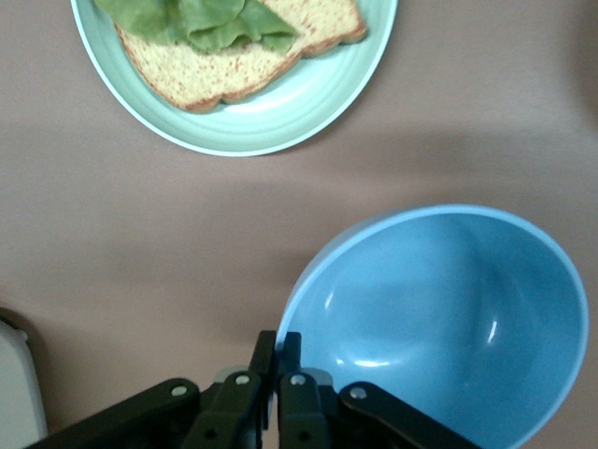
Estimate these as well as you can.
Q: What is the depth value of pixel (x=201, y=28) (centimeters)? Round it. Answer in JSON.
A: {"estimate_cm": 21}
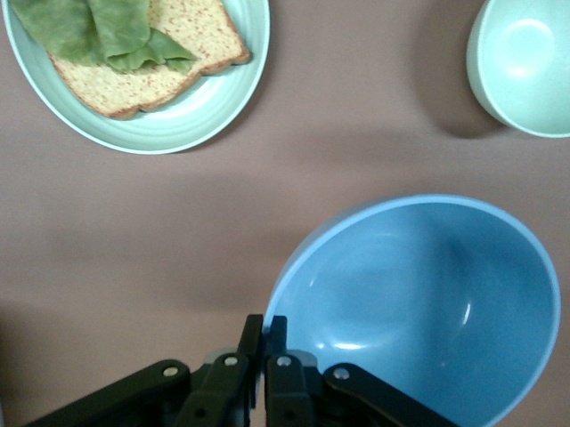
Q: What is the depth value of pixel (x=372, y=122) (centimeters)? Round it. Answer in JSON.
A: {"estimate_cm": 31}
